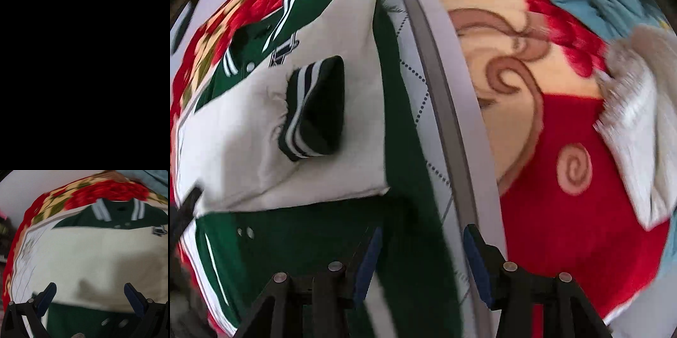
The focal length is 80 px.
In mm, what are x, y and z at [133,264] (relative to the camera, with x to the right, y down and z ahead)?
(98, 20, 143)

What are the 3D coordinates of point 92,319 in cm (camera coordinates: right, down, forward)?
(1.4, 12.3, 12.0)

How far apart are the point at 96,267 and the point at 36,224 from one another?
17.40 inches

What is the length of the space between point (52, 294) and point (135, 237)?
0.639 feet

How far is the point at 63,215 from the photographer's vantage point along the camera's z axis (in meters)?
0.317

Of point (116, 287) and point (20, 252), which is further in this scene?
point (20, 252)

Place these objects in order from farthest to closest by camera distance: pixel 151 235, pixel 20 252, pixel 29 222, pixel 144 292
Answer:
pixel 29 222 → pixel 20 252 → pixel 151 235 → pixel 144 292

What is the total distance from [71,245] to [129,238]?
0.157m

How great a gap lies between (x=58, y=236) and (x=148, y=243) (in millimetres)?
273

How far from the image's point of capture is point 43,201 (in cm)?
57.4

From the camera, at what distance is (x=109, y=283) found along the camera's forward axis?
0.147m

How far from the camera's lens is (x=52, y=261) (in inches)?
9.34

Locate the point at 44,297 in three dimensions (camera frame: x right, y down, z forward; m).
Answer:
(-0.042, 0.044, 0.070)

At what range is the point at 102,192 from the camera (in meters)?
0.310

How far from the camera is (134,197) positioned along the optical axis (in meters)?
0.237

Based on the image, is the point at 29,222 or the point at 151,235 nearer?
the point at 151,235

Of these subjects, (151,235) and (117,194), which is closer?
(151,235)

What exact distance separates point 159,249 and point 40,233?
428mm

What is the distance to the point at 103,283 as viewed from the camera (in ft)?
0.499

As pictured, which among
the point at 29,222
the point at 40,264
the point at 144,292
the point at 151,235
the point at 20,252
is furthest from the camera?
the point at 29,222

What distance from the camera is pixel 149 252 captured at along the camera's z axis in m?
0.134

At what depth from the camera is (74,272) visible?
19.3cm

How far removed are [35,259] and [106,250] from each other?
0.855ft
